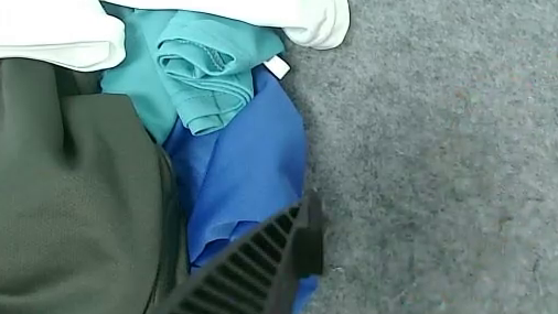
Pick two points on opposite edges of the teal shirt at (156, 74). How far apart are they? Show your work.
Physical span ≈ 7.5 cm
Endpoints: (106, 70), (251, 84)
Apparent span = √((251 − 106)² + (84 − 70)²) = 146 px
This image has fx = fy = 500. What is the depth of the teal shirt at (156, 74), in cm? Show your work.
Depth = focal length × physical span / apparent span = 500 × 7.5 / 146 = 25.7 cm
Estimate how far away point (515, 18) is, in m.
0.400
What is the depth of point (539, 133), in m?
0.370
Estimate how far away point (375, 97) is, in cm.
34.8
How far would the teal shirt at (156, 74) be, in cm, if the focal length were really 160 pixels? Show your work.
Depth = focal length × physical span / apparent span = 160 × 7.5 / 146 = 8.2 cm
